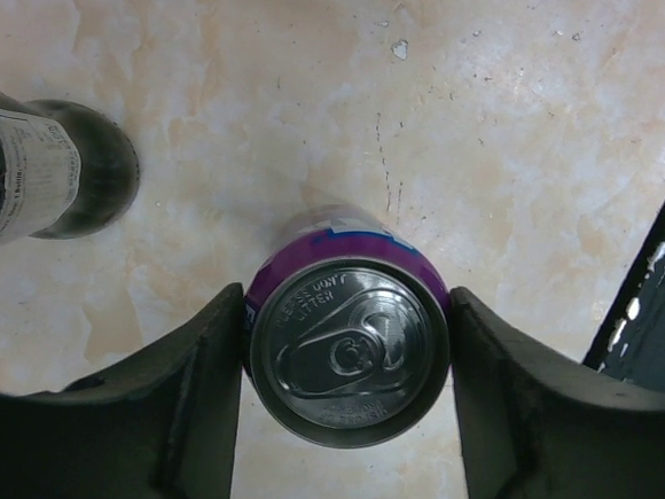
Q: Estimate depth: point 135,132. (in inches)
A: 8.6 inches
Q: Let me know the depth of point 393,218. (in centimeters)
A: 23.0 centimeters
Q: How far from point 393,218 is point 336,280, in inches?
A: 4.7 inches
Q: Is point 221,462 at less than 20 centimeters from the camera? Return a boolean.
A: true
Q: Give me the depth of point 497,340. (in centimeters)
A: 9.6 centimeters
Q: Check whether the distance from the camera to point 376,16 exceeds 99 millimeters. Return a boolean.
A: true
